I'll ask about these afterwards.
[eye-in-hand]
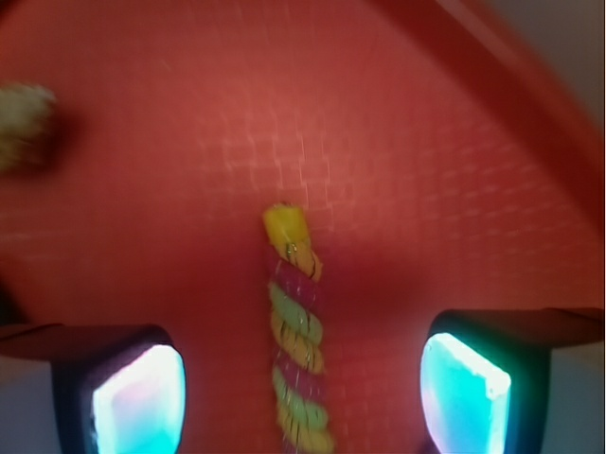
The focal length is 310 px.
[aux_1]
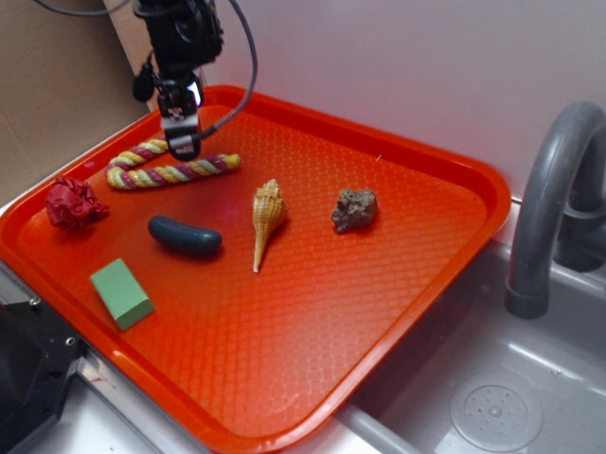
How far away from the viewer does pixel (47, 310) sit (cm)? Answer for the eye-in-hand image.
9.9cm
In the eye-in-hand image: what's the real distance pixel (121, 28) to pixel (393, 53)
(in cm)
9.2cm
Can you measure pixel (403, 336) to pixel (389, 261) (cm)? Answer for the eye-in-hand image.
2.8cm
